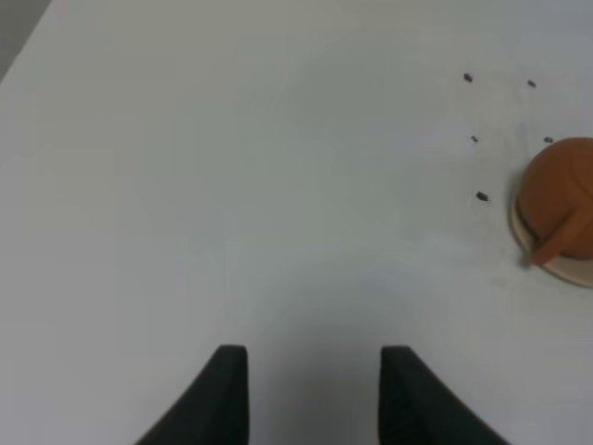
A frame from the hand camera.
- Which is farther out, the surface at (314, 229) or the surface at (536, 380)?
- the surface at (314, 229)
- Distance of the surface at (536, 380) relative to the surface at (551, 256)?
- 88 millimetres
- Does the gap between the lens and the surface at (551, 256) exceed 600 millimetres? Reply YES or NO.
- NO
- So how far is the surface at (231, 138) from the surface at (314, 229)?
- 114 millimetres
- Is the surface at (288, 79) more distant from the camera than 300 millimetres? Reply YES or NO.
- YES
